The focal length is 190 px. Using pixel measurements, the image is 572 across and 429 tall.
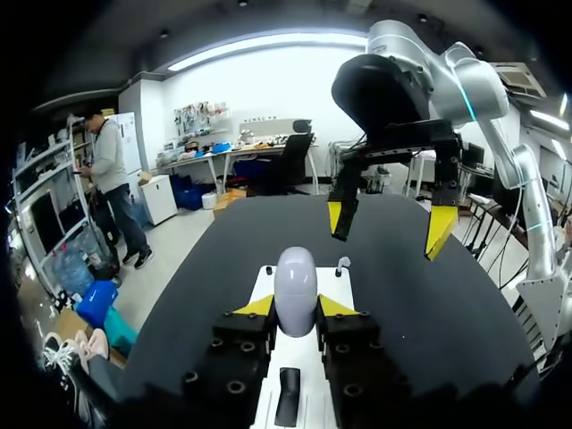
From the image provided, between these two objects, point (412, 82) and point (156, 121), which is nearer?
point (412, 82)

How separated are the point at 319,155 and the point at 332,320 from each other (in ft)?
9.859

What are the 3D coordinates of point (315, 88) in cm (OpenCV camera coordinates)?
(24.5, -209.1, 234.3)

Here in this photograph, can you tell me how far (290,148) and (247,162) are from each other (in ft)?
2.549

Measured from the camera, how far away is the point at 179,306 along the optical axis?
0.848 ft

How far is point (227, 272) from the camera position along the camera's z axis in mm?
338

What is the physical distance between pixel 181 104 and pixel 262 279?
12.258ft

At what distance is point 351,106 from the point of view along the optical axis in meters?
0.142

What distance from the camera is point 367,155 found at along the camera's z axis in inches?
7.12

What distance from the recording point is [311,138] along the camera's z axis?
193.7cm

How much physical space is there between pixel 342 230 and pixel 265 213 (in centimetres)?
39.8

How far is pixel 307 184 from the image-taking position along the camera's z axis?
3.122 m

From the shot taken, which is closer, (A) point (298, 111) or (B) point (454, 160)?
(B) point (454, 160)

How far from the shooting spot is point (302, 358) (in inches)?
7.39

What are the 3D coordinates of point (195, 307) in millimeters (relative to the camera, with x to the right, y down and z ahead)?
(-174, 139, 260)

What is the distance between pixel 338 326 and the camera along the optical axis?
6.7 cm

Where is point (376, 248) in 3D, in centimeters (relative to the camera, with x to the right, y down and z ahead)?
(16.9, 5.2, 38.5)

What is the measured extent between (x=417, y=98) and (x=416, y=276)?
305mm

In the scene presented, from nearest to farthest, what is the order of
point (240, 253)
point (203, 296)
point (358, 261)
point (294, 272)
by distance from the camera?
point (294, 272) < point (203, 296) < point (358, 261) < point (240, 253)

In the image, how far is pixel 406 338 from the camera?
199mm

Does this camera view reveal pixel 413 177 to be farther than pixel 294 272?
Yes

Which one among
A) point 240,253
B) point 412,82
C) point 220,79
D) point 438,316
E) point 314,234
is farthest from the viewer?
point 220,79

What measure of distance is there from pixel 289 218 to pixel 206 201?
2.303 m
